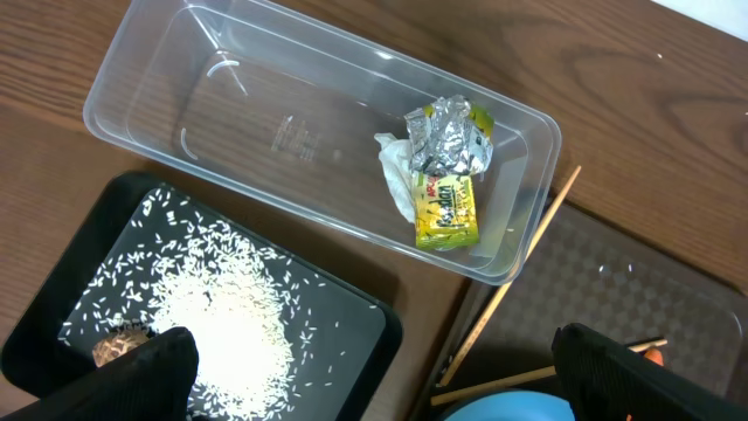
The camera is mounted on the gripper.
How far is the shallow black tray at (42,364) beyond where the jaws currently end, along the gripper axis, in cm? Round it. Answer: Approximately 15 cm.
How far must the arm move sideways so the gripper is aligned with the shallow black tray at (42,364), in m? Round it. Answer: Roughly 0.28 m to the left for the shallow black tray at (42,364).
